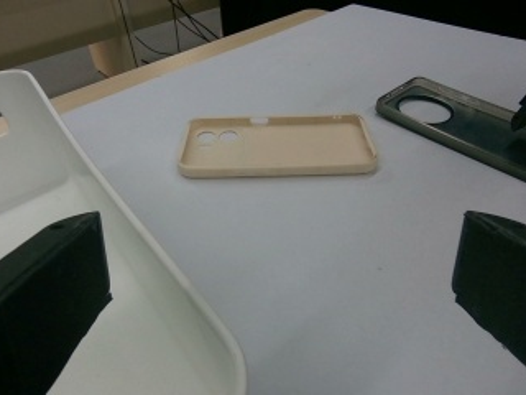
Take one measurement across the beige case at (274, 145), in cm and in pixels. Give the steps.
Physical span ≈ 17.1 cm
Endpoints: (181, 148), (371, 143)
Apparent span = √((371 − 181)² + (148 − 143)²) = 190 px
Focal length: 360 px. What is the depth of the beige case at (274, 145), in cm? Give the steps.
Distance from the camera = focal length × physical span ÷ apparent span = 360 × 17.1 ÷ 190 = 32.4 cm
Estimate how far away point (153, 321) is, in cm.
20.7
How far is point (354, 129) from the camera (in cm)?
34.2
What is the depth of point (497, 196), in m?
0.27
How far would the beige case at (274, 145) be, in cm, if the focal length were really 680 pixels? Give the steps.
Distance from the camera = focal length × physical span ÷ apparent span = 680 × 17.1 ÷ 190 = 61.2 cm
